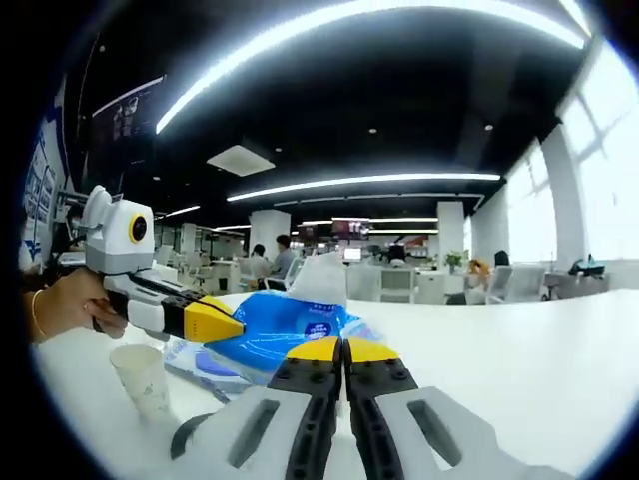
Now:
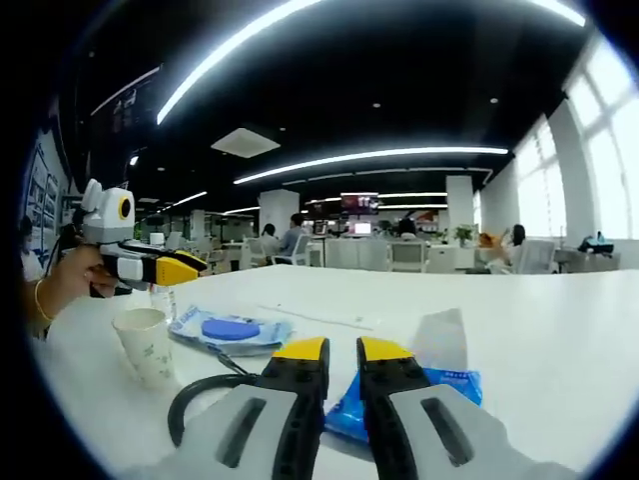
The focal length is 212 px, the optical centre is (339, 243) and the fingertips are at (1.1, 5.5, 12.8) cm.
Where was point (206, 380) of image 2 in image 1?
[203, 416]
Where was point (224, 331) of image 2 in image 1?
[217, 365]
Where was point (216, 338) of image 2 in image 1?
[209, 373]
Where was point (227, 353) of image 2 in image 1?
[221, 389]
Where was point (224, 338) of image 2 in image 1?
[217, 373]
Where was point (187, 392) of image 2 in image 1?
[185, 426]
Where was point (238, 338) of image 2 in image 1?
[231, 374]
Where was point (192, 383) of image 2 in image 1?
[189, 419]
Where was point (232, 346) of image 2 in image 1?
[226, 382]
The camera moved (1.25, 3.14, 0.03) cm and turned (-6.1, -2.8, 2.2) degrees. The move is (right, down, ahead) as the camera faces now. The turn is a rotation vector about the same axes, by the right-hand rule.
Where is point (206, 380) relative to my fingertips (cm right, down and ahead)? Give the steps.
Match in image 1: (203, 416)
Lens distortion: too large to triangulate
Depth ≈ 16.6 cm
Right of the camera ≈ -15.0 cm
Down from the camera ≈ 15.4 cm
From the fingertips = (right, down, depth) - fingertips = (-15.0, 15.4, 16.6) - (1.1, 5.5, 12.8) = (-16.1, 9.9, 3.8) cm
Between the fingers? no
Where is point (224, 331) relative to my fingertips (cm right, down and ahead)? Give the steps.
Match in image 1: (217, 365)
Lens distortion: too large to triangulate
Depth ≈ 27.7 cm
Right of the camera ≈ -18.1 cm
Down from the camera ≈ 13.8 cm
From the fingertips = (right, down, depth) - fingertips = (-18.1, 13.8, 27.7) - (1.1, 5.5, 12.8) = (-19.2, 8.3, 14.9) cm
Between the fingers? no
